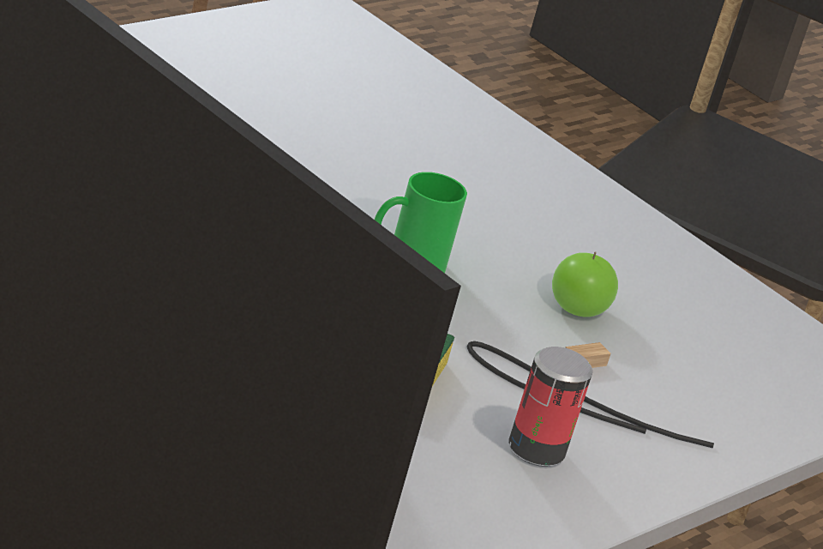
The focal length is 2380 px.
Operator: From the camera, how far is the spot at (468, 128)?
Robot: It's roughly 3.31 meters from the lens.
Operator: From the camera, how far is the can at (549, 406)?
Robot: It's roughly 2.60 meters from the lens.
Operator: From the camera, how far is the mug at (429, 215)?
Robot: It's roughly 2.88 meters from the lens.
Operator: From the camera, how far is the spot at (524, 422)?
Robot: It's roughly 2.63 meters from the lens.
